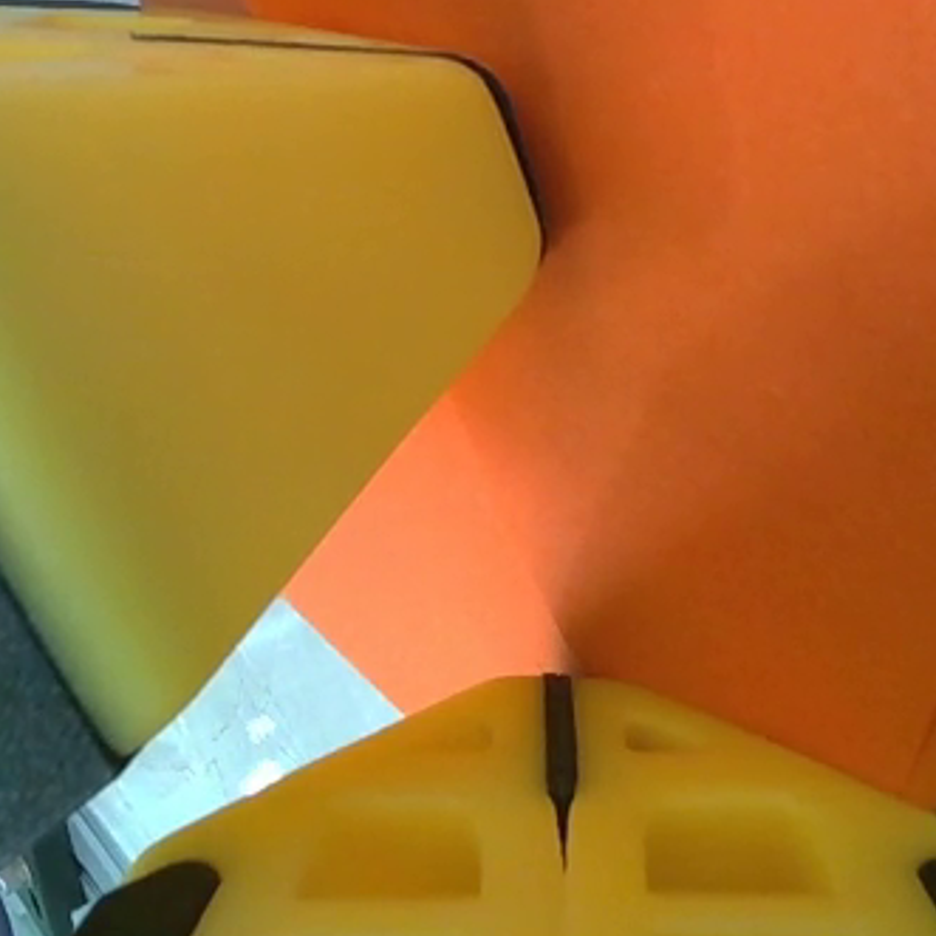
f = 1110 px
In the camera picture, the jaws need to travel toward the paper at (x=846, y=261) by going up.
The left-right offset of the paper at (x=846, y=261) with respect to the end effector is 0.6 inches to the right.
